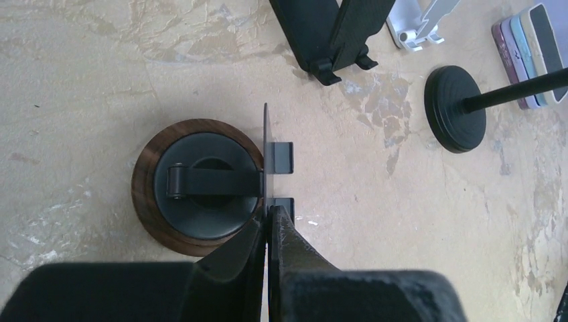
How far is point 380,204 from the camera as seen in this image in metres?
0.285

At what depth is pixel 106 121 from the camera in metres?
0.177

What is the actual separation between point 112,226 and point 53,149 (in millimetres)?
55

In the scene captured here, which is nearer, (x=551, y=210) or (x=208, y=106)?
(x=208, y=106)

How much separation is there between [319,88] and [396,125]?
4.12 inches

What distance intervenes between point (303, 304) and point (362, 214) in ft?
0.829

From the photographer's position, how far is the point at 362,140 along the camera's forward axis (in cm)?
28.4

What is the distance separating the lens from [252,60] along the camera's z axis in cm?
23.4

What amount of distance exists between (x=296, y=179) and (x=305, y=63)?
0.101m

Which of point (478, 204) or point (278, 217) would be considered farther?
point (478, 204)

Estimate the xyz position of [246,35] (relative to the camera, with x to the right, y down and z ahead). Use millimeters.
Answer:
(-34, -105, 234)

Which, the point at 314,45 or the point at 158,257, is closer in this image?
the point at 158,257

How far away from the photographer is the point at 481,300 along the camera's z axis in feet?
1.158

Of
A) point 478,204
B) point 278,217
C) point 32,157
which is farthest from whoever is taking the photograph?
point 478,204

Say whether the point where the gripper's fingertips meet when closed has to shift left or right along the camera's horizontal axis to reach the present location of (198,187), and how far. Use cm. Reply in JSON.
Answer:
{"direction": "left", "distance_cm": 4.5}

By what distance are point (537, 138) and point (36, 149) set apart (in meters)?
0.667

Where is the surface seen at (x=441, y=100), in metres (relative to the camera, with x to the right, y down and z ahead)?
(0.180, -0.074, 0.336)

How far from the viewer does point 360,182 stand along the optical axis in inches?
10.86

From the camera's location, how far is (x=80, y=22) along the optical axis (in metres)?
0.177

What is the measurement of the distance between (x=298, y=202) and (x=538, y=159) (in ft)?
1.613

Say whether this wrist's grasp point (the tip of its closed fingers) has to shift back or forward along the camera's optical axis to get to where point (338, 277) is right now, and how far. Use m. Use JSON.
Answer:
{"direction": "back", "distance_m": 0.114}

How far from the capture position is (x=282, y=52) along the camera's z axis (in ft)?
0.819

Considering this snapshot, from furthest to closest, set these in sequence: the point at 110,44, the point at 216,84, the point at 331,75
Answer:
the point at 331,75, the point at 216,84, the point at 110,44

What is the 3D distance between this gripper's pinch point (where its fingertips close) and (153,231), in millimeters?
80

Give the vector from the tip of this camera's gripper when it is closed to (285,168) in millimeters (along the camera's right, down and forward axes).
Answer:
(6, -22, 37)

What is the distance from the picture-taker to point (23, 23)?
0.534 ft

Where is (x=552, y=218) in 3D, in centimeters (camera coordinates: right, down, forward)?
(44.8, 9.3, 48.4)
